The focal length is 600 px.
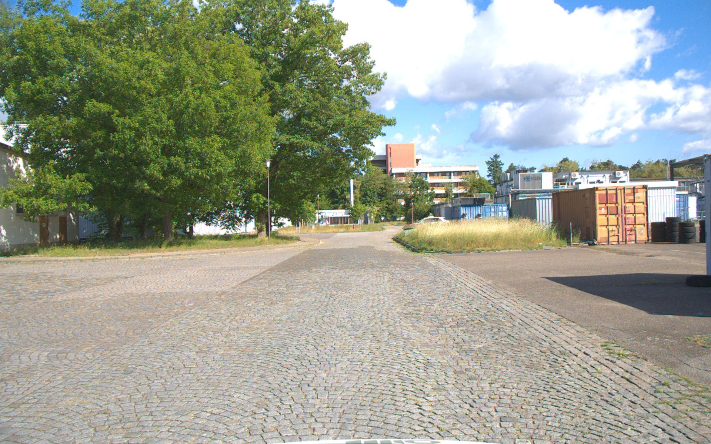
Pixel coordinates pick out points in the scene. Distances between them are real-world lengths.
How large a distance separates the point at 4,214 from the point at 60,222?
5.68 m

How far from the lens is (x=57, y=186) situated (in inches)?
1116

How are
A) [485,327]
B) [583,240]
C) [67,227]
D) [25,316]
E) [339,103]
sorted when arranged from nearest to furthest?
[485,327] → [25,316] → [583,240] → [67,227] → [339,103]

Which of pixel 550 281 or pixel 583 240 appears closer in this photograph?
pixel 550 281

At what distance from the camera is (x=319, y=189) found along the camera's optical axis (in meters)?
48.6

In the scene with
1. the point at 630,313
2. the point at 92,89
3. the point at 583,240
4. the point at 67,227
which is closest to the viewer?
the point at 630,313

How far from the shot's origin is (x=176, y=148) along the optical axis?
28910mm

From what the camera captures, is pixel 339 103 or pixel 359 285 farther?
pixel 339 103

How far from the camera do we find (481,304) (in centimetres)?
1086

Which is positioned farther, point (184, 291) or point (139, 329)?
point (184, 291)

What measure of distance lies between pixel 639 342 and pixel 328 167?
38.8 meters

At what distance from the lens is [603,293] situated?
38.3ft

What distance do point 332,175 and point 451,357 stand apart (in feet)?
129

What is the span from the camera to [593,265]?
59.0 ft

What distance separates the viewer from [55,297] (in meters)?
13.1

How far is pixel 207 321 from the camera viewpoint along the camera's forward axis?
932 cm

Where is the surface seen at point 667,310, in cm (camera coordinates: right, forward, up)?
(476, 930, -137)

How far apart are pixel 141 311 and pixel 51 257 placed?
21.4m

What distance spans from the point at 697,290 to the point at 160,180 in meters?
23.5

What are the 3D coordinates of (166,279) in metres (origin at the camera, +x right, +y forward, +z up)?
(-5.49, 16.80, -1.64)

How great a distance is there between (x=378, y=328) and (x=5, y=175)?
29.2 meters

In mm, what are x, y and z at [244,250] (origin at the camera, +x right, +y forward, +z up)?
(-6549, 33445, -1727)

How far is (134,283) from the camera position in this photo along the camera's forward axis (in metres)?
16.1
